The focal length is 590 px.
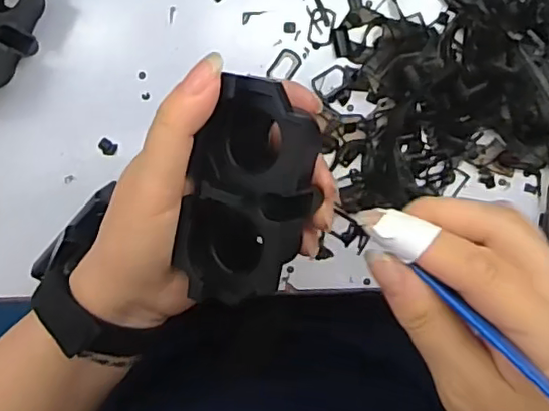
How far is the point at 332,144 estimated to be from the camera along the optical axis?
39.5cm

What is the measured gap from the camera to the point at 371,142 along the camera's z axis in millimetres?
394

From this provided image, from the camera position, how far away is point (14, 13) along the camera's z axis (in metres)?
0.36

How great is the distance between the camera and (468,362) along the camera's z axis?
0.726 feet

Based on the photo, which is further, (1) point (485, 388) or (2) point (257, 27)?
(2) point (257, 27)

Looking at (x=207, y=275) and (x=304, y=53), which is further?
(x=304, y=53)

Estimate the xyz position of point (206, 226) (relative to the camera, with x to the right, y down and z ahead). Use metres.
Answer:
(-0.032, 0.010, 0.273)

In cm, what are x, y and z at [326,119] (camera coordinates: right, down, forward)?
(3.5, -5.7, 39.4)

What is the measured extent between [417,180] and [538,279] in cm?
18.0

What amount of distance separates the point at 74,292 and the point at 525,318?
0.638 ft

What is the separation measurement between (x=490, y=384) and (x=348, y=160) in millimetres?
203

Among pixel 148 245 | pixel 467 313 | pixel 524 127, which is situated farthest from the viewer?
pixel 524 127

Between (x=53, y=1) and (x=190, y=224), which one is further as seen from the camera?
(x=53, y=1)

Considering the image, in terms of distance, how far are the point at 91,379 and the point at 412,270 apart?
181 mm

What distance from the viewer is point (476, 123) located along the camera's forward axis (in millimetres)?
386

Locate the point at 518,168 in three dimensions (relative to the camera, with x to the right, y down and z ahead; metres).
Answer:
(0.161, -0.024, 0.398)

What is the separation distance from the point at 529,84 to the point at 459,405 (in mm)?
223

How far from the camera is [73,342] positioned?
0.28 metres

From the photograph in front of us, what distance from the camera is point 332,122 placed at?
39.4cm

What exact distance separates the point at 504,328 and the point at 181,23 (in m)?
0.28

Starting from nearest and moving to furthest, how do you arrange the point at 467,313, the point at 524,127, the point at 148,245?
the point at 467,313, the point at 148,245, the point at 524,127

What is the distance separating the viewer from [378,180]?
15.46 inches

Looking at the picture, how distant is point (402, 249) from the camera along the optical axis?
8.47 inches
